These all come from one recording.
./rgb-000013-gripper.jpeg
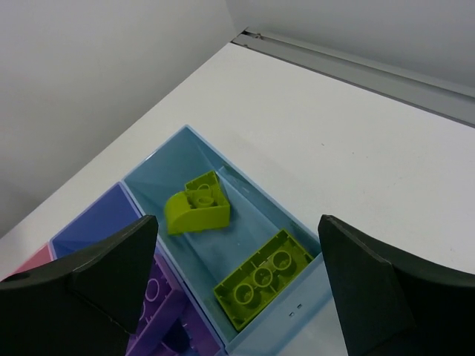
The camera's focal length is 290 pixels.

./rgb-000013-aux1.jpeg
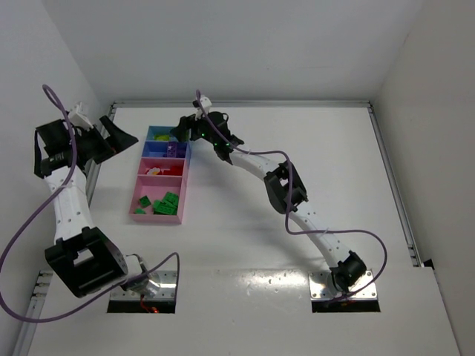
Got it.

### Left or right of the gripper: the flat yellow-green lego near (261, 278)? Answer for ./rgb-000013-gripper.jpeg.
Right.

